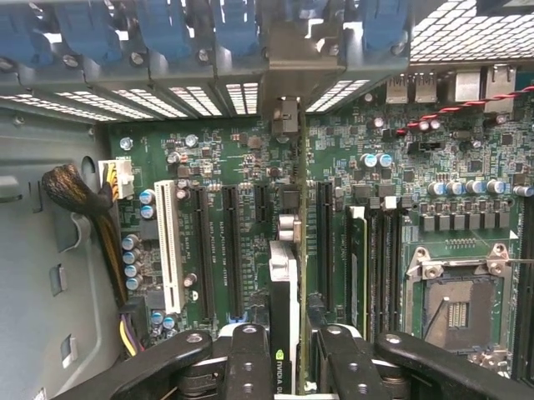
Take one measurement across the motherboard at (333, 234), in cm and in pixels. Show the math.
True size: about 27.6 cm
Edges: (122, 233), (521, 235)
Size in pixels = sqrt((521 - 122)^2 + (235 - 233)^2) = 399 px
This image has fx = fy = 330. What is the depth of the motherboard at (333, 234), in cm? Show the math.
Depth = focal length * true size / size in pixels = 330 * 27.6 / 399 = 22.8 cm
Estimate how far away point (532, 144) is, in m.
0.22
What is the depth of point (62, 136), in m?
0.17
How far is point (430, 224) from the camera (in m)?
0.22
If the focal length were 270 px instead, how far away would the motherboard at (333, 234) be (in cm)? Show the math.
Depth = focal length * true size / size in pixels = 270 * 27.6 / 399 = 18.7 cm
